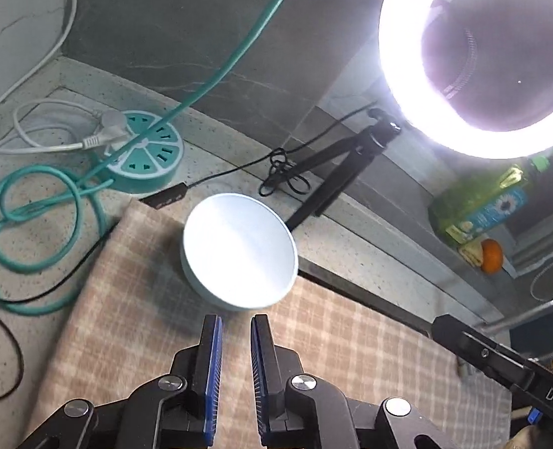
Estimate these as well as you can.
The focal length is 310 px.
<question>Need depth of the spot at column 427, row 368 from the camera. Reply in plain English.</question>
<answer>Measured from the camera, the spot at column 427, row 368 is 40.8 centimeters away.</answer>
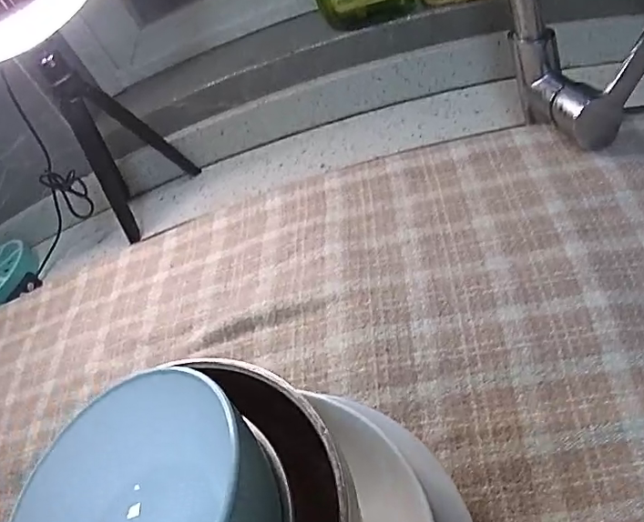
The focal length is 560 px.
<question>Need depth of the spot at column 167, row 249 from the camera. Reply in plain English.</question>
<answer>Measured from the camera, the spot at column 167, row 249 is 46.1 centimeters away.</answer>
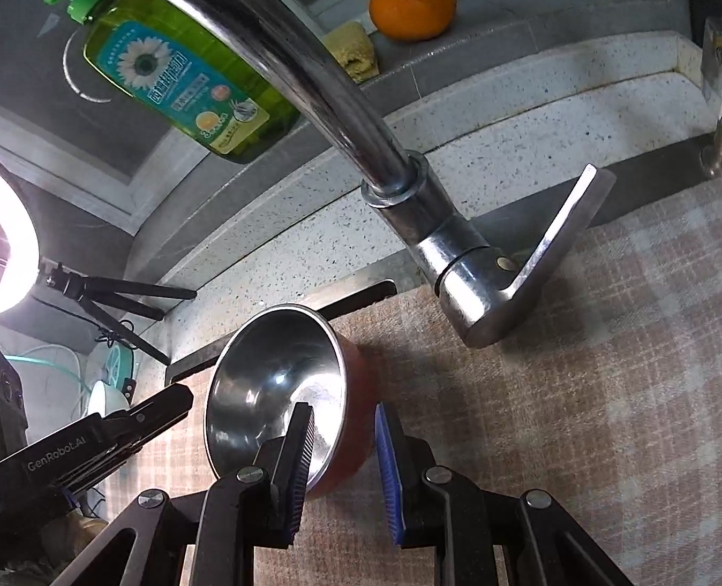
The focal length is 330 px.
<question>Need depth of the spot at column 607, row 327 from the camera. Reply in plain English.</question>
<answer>Measured from the camera, the spot at column 607, row 327 is 13.1 centimeters away.</answer>
